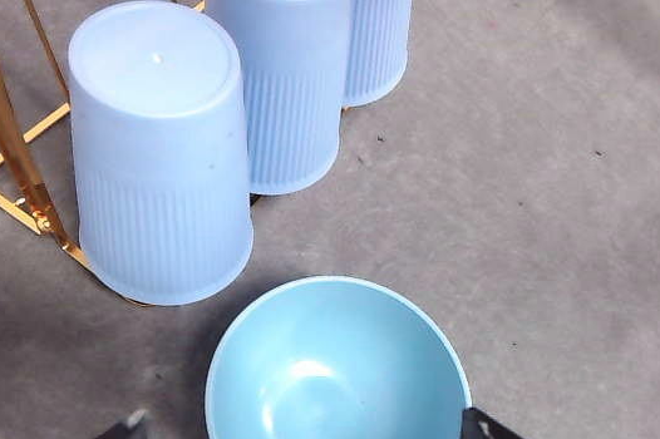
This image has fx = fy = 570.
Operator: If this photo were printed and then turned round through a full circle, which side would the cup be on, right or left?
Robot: Left
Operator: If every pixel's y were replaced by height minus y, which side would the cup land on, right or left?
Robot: Left
